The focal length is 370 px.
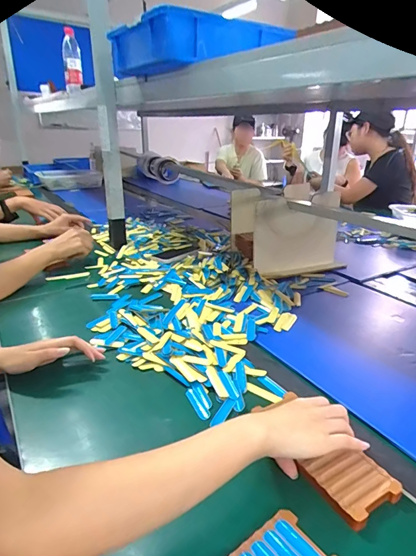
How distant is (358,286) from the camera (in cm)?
93.9

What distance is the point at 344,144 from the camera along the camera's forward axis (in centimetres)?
241.2

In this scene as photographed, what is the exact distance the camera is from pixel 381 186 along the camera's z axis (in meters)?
1.922

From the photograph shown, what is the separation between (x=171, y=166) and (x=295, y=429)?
1928mm

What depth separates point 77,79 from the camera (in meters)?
1.602

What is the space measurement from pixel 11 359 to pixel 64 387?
3.76 inches

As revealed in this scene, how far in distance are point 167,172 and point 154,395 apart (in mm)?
1706

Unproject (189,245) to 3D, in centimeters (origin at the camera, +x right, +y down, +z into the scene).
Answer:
(-5.7, -10.2, 116.0)

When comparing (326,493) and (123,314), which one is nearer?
(326,493)

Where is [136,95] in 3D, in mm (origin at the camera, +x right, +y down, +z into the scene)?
(-197, -505, 1029)

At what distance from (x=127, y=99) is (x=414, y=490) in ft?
3.529

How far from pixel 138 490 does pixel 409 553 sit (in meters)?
0.266

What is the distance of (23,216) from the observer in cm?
184.7

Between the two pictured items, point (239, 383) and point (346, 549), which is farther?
point (239, 383)

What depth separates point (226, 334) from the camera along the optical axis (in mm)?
687

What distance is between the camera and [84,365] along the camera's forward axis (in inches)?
25.33

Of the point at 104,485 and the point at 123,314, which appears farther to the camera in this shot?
the point at 123,314

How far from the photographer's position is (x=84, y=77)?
1.642 metres

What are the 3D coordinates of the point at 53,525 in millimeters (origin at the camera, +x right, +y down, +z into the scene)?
(-110, 176, 265)

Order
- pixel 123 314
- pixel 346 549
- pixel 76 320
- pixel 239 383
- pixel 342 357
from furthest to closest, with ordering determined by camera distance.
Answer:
pixel 76 320 > pixel 123 314 > pixel 342 357 > pixel 239 383 > pixel 346 549

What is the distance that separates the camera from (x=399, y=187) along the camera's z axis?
1887mm

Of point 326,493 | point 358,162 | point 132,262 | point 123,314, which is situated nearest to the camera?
point 326,493

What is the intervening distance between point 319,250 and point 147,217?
37.78 inches
